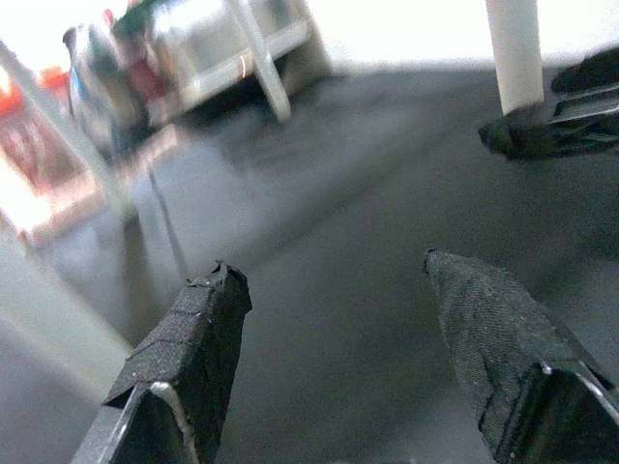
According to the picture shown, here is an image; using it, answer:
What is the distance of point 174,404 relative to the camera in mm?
63

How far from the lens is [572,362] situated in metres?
0.06

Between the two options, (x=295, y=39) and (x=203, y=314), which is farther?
(x=295, y=39)

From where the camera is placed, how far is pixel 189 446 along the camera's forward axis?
68mm

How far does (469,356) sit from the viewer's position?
82 mm

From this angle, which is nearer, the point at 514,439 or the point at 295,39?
the point at 514,439

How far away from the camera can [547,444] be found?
0.214ft

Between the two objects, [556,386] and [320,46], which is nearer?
[556,386]

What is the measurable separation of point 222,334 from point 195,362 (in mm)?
14

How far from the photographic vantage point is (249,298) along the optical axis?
0.350 ft

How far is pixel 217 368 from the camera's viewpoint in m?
0.08

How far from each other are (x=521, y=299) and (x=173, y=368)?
0.06 m

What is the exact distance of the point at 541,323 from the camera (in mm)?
68

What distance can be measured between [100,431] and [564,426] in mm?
71

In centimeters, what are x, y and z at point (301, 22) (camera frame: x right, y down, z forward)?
(-3.2, -43.2, 80.6)

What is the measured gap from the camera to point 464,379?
0.08m

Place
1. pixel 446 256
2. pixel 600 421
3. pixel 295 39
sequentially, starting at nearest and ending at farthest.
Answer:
pixel 600 421
pixel 446 256
pixel 295 39

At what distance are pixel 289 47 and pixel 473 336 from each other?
86.8 cm

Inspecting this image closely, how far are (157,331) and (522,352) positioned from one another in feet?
0.21

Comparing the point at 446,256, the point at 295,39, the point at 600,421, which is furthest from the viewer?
the point at 295,39

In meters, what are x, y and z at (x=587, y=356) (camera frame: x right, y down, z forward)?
(0.043, 0.019, 0.062)

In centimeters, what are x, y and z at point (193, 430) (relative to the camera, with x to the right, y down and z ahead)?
(-2.1, 3.4, 6.8)
